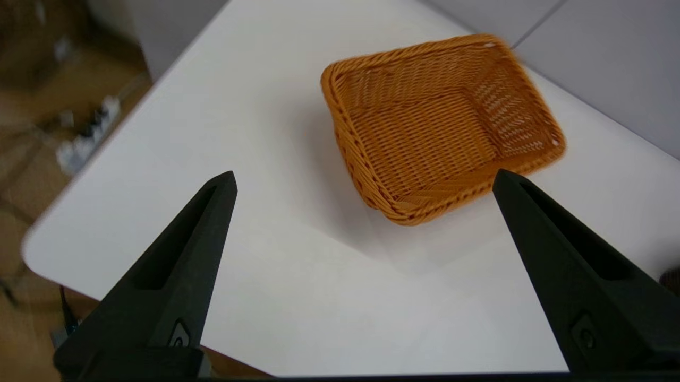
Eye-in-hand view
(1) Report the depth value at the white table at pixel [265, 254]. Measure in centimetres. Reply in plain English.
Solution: In camera coordinates, the white table at pixel [265, 254] has a depth of 37.1 cm.
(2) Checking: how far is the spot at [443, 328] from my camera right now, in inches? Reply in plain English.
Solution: The depth of the spot at [443, 328] is 16.1 in.
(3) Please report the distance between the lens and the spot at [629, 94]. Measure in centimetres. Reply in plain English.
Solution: The distance between the lens and the spot at [629, 94] is 58.1 cm.
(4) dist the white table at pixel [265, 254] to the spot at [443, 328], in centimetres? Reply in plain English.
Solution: The distance from the white table at pixel [265, 254] to the spot at [443, 328] is 22.7 cm.
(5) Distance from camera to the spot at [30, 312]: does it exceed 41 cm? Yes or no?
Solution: Yes.
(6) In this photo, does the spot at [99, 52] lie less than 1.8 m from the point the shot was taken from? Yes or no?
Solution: Yes.
